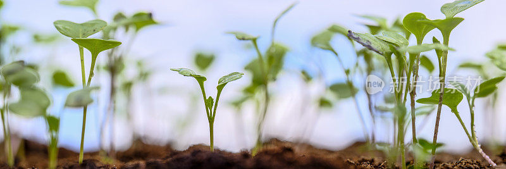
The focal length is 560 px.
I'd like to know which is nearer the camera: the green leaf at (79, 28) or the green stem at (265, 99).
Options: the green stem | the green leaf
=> the green leaf
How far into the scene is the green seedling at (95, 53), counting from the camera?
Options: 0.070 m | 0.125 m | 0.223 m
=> 0.223 m
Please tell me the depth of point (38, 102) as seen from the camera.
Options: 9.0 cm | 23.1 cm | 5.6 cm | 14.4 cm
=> 23.1 cm
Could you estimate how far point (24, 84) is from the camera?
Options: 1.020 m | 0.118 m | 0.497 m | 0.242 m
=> 0.242 m
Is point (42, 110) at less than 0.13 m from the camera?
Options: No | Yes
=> No
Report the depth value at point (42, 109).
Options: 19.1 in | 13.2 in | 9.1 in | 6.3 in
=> 9.1 in
